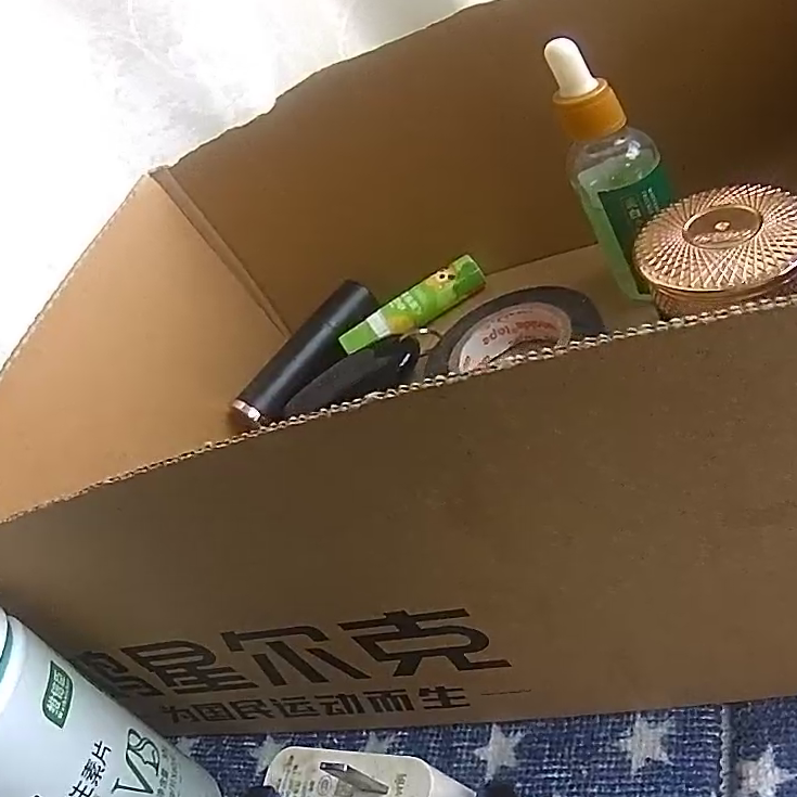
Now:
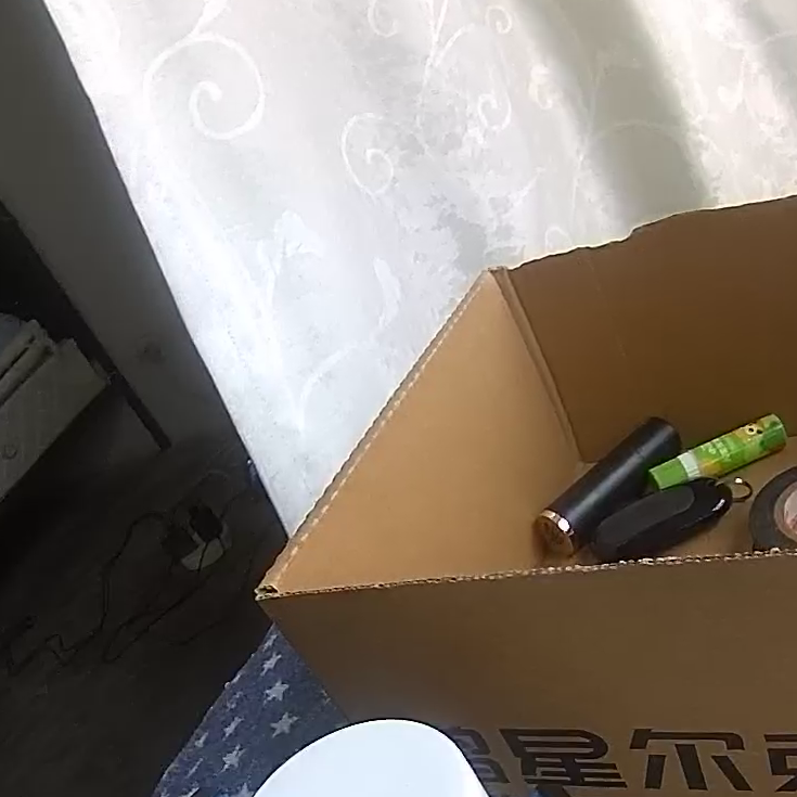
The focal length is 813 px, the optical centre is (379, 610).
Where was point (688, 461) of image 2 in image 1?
[376, 321]
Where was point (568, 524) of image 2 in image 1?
[257, 411]
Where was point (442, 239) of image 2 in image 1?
[178, 135]
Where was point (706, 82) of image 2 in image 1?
out of view
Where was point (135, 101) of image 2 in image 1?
out of view
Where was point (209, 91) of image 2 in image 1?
out of view
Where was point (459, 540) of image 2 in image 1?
[124, 454]
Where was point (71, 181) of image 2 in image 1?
out of view
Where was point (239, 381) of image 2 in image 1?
out of view
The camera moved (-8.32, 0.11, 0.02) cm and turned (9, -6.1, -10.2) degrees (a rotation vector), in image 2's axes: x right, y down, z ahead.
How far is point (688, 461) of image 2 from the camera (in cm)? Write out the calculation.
Same point in image 1: (376, 321)
Lens distortion: too large to triangulate
Depth by eye ≈ 32.7 cm
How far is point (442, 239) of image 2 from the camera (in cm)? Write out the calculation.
Same point in image 1: (178, 135)
Lens distortion: too large to triangulate
Depth by eye ≈ 57.7 cm
